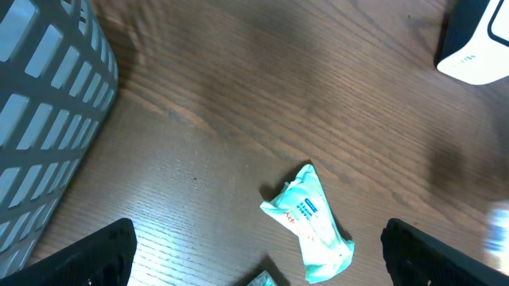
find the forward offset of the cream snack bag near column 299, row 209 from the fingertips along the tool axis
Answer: approx. 146 mm
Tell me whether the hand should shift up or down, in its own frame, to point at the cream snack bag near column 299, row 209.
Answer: down
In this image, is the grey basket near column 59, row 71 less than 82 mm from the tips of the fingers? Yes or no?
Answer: no
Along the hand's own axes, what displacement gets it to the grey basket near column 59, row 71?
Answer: 103 mm left; 47 mm up; 66 mm forward
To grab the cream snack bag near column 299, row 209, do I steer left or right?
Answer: right
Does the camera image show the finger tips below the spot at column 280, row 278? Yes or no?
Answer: no
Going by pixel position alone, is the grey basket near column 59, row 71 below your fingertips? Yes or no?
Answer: no
